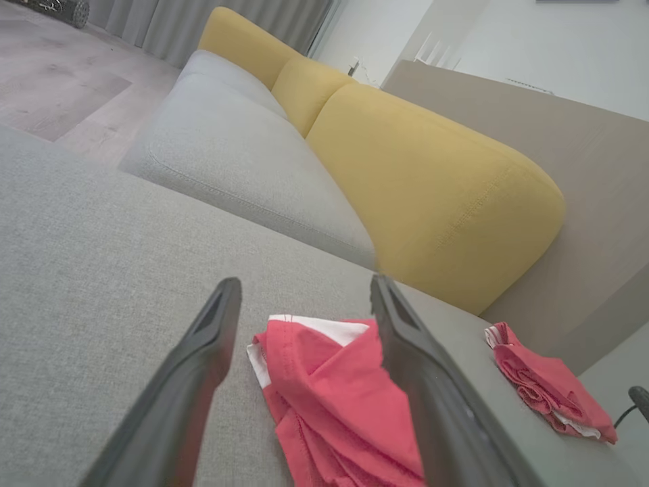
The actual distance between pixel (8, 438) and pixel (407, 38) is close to 2.117 m.
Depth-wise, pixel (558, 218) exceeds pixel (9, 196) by 0.527 m.
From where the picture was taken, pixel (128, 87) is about 1.888 m away.
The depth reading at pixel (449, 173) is 0.772 m.
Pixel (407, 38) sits 1.795 m from the camera.
